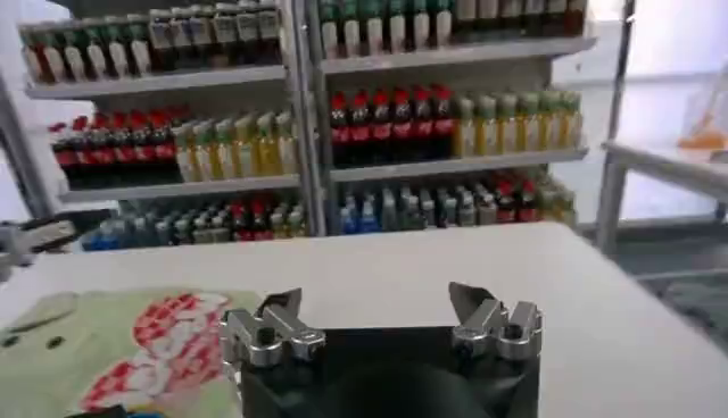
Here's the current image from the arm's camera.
please estimate depth for the spot at pixel column 167, row 175
Answer in meters. Number only. 1.36
Is the spot at pixel column 59, row 371 further away from the camera than the spot at pixel column 188, row 42? no
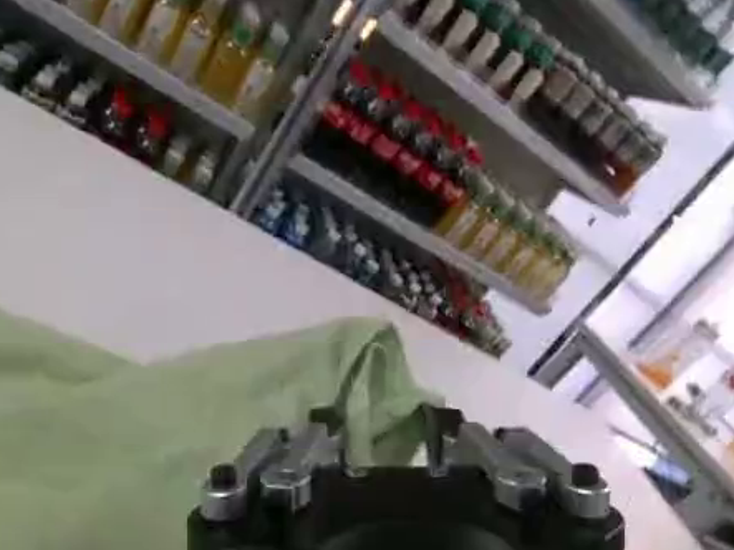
please estimate depth for the spot at pixel column 675, row 37
Answer in meters. Number only. 1.43
Is the shirt @ column 20, row 436 further away from the camera than the spot at pixel column 695, row 178? no
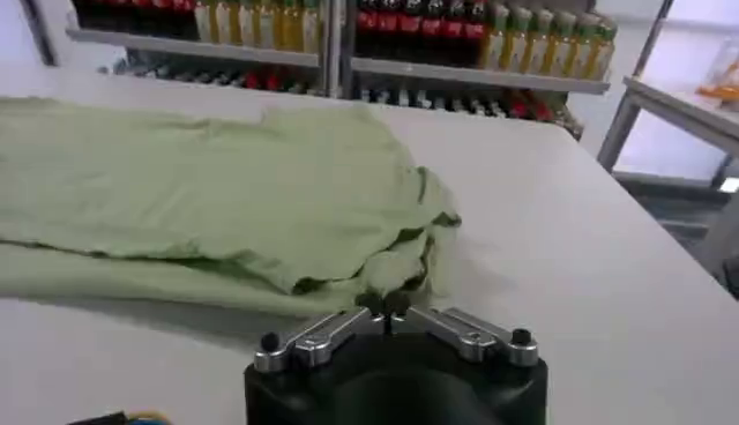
please estimate depth for the shirt @ column 208, row 185
Answer in meters. Number only. 0.38
Is the spot at pixel column 296, row 192 further away from the camera than the spot at pixel column 140, row 270? yes
